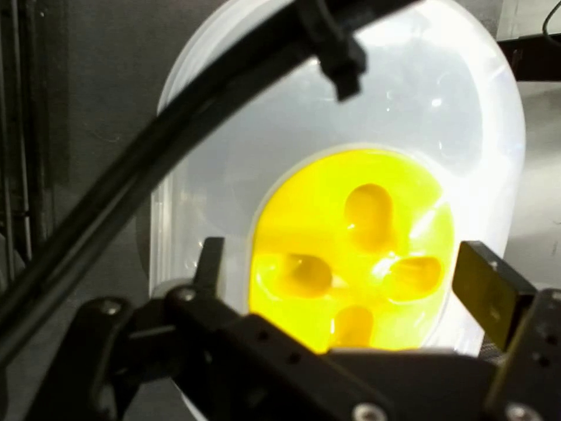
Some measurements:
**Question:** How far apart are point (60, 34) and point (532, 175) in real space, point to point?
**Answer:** Close to 1375mm.

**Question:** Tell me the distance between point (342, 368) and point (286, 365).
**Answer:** About 13mm, straight-line.

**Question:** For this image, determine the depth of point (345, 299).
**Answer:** Around 182mm.

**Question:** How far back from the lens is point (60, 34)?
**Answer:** I'd estimate 243mm.

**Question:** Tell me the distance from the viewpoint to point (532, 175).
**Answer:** Its depth is about 1304mm.

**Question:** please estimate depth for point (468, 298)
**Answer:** 154mm.

